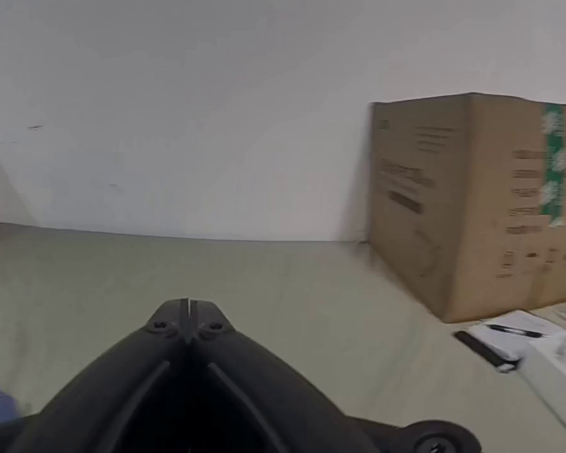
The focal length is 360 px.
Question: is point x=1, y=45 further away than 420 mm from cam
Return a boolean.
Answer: true

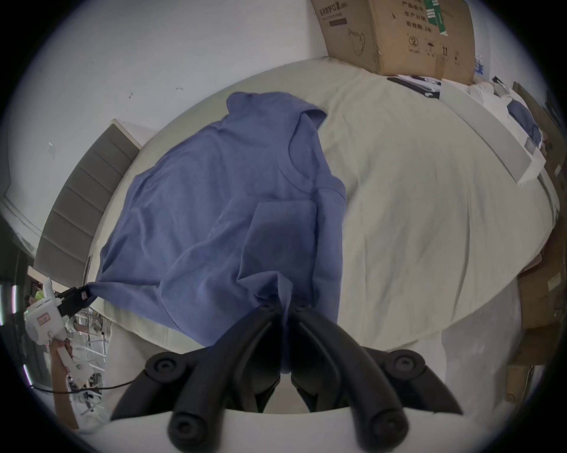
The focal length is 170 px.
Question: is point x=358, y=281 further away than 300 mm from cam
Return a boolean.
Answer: false

